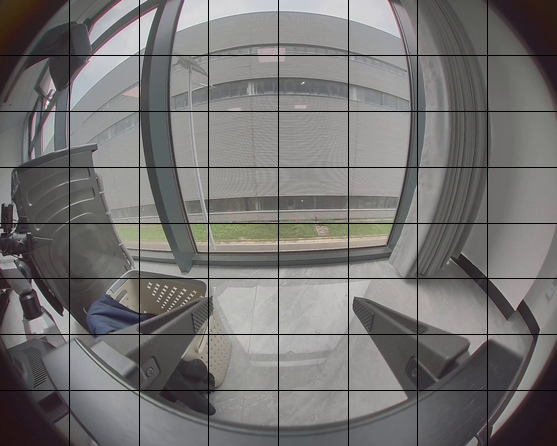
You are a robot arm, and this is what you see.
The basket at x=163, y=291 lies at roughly 16.9 inches from the camera.
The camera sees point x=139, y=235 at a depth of 36.5 inches.
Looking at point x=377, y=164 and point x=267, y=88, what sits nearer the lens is point x=267, y=88.
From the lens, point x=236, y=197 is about 33.2 inches away.
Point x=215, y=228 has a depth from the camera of 36.6 inches.
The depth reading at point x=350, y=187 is 32.6 inches.
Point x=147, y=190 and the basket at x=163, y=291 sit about 28.2 inches from each other.
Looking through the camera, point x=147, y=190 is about 30.3 inches away.
